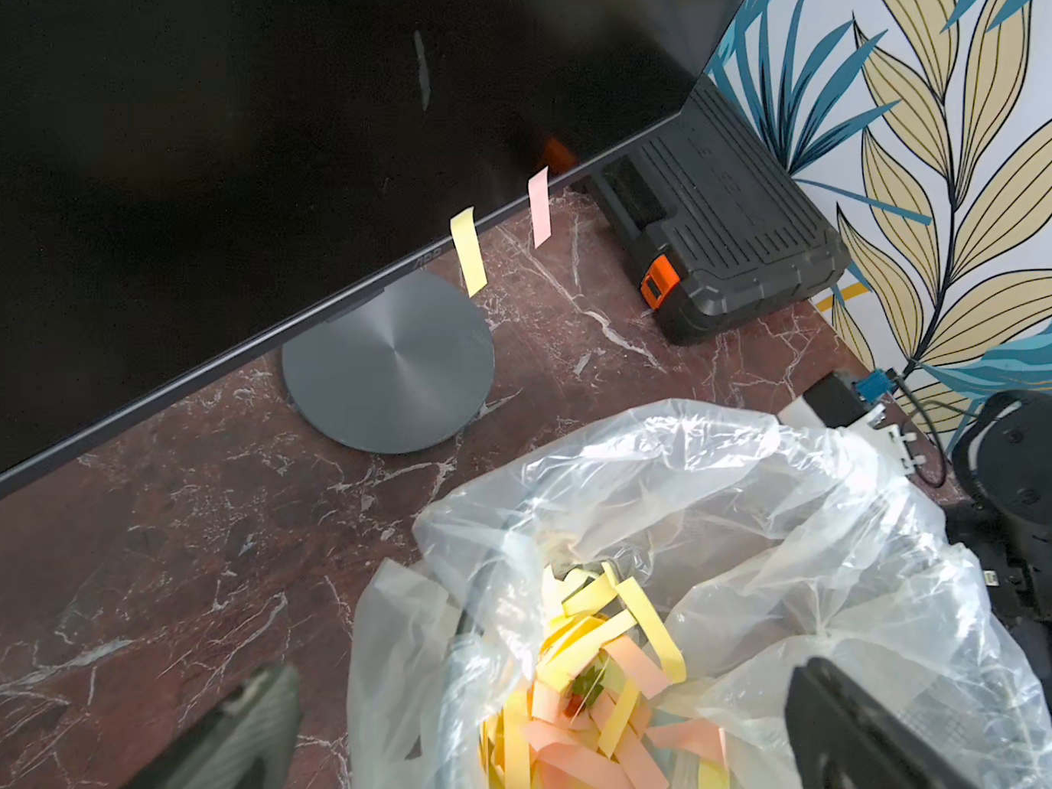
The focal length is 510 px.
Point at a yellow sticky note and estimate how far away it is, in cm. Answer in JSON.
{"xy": [628, 590], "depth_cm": 35.9}
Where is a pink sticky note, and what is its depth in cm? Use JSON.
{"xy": [541, 178], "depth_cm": 39.4}
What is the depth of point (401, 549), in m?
0.436
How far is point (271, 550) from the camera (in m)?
0.411
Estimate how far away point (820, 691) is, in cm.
8.5
